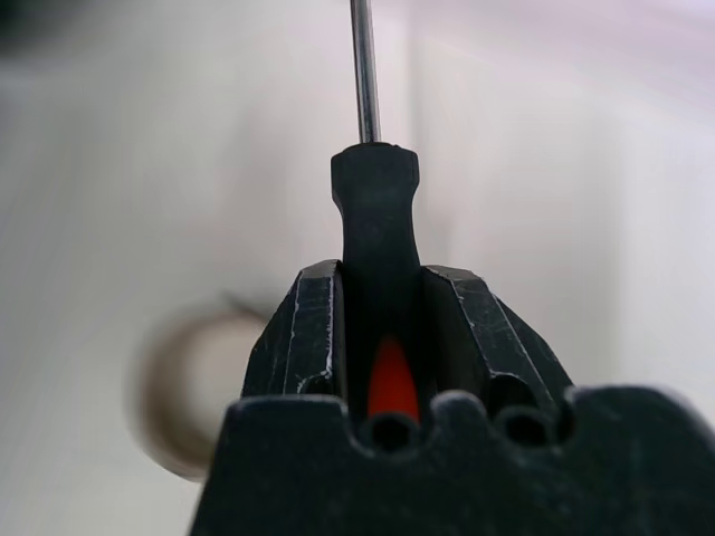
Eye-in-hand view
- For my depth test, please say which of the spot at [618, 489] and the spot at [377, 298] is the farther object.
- the spot at [377, 298]
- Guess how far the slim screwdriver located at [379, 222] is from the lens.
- 0.100 metres
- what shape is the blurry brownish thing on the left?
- it looks round, like a ring.
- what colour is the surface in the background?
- white or pale grey
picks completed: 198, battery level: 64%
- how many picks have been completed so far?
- 198 picks
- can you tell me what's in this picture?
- a dark robot gripper is holding a screwdriver by its handle above a blurry pale surface, with a blurry round object off to the left.
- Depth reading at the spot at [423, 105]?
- 0.156 metres
